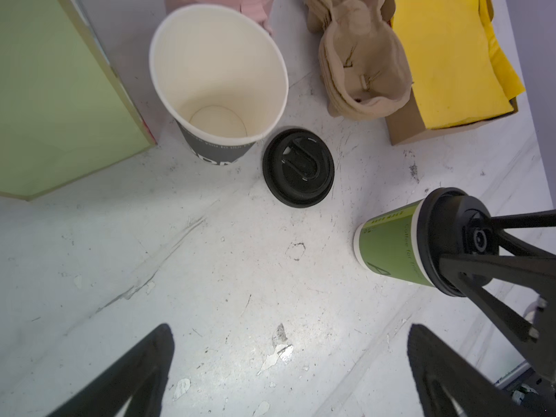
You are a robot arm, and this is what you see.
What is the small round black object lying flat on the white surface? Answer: It is a plastic lid for a disposable cup.
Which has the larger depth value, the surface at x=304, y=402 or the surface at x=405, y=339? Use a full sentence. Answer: Of the surface at x=304, y=402 and the surface at x=405, y=339, the camera is farther from the surface at x=405, y=339.
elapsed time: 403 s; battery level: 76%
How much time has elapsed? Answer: 403 seconds
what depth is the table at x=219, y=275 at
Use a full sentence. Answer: The table at x=219, y=275 sits 248 mm from the camera.
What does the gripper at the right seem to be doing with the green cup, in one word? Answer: Grasping
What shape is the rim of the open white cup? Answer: The rim is round.
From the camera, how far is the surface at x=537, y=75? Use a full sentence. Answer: The surface at x=537, y=75 has a depth from the camera of 475 mm.
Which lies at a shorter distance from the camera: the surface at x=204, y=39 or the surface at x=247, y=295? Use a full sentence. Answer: Of the surface at x=247, y=295 and the surface at x=204, y=39, the one nearer the lens is the surface at x=204, y=39.
